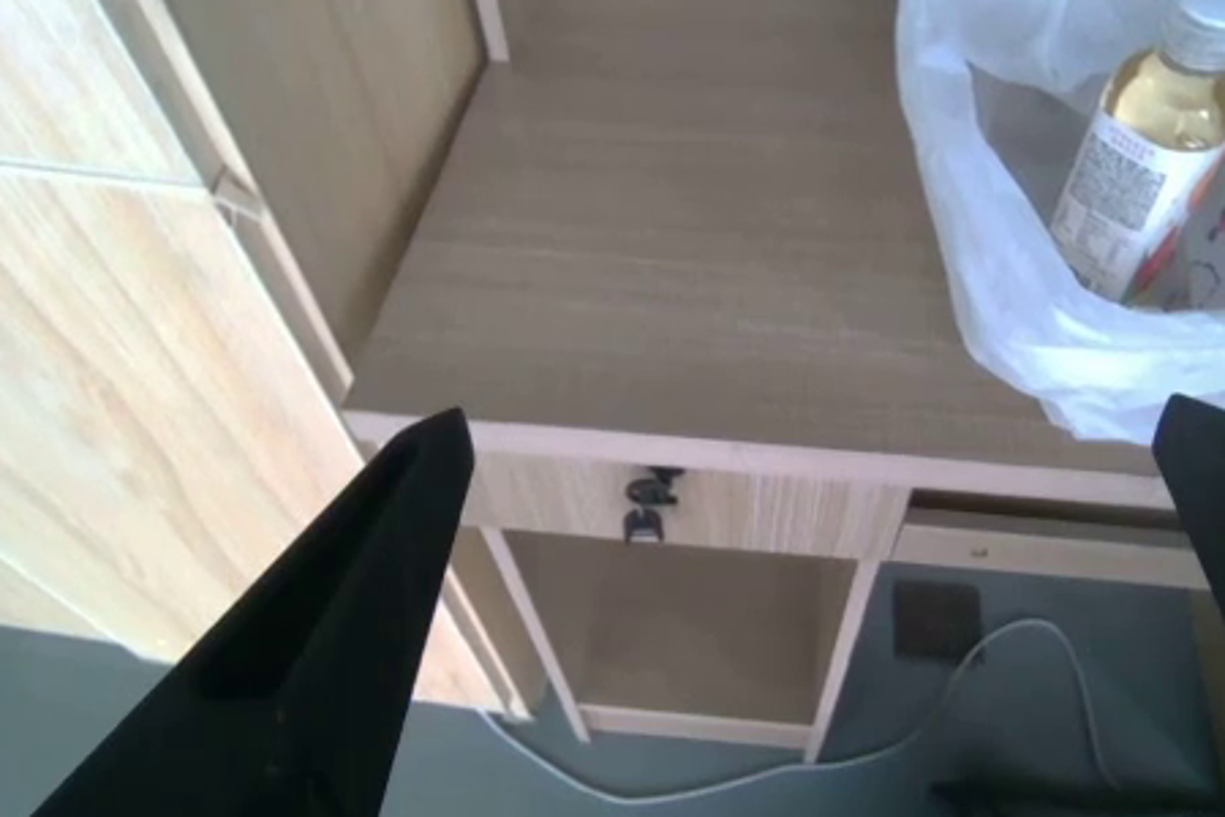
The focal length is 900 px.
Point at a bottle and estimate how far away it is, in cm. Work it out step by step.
Location: (1177, 91)
Endpoints: (1100, 104), (1216, 163)
Span in pixels = √((1216 - 1100)² + (163 - 104)²) = 130 px
Actual span ≈ 6.0 cm
Depth = focal length × actual span / span in pixels = 900 × 6.0 / 130 = 41.5 cm
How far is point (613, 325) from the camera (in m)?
0.499
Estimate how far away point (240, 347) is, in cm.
49.5
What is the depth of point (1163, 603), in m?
1.166
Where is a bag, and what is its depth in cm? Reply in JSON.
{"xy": [1019, 34], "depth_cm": 55.4}
